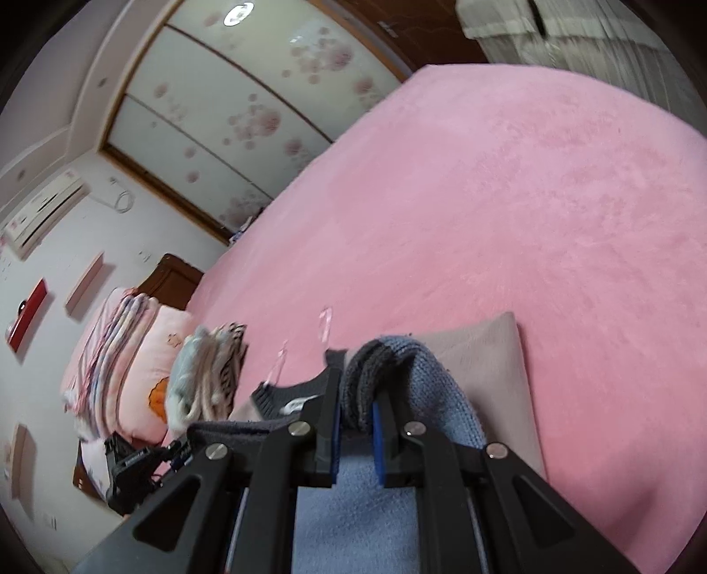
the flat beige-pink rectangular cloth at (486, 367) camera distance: 14.9 centimeters
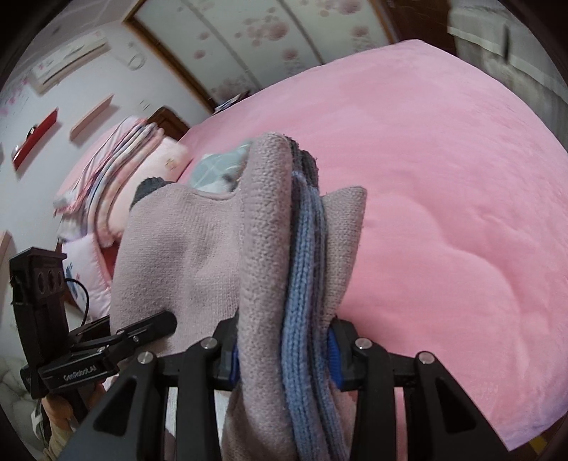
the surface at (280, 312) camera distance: 7.9 centimeters
